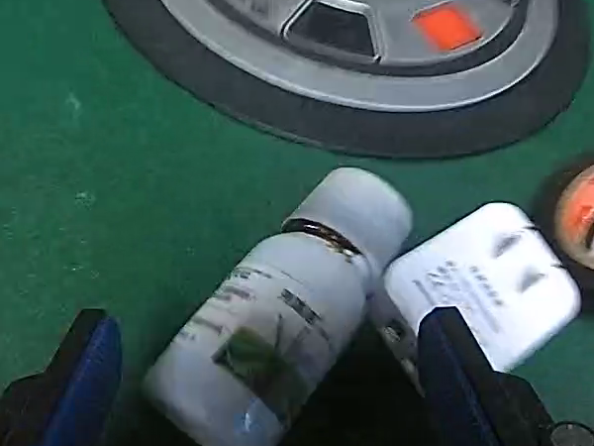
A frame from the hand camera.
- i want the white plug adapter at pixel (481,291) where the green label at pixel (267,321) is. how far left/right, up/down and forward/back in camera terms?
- 5.6 centimetres left; 0.3 centimetres down; 1.2 centimetres back
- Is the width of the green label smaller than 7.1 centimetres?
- yes
